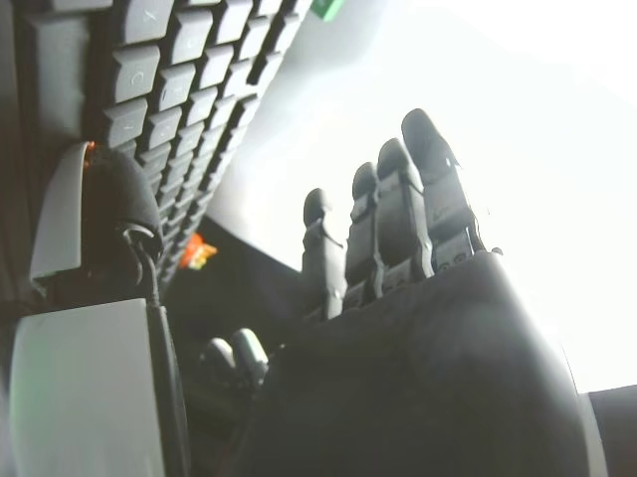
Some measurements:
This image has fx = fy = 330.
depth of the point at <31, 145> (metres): 0.087
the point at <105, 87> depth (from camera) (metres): 0.091
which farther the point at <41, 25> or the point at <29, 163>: point at <29, 163>
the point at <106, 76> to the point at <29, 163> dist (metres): 0.034
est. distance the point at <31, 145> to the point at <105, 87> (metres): 0.025
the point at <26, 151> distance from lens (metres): 0.088
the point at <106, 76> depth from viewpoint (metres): 0.088
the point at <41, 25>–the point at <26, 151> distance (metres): 0.039
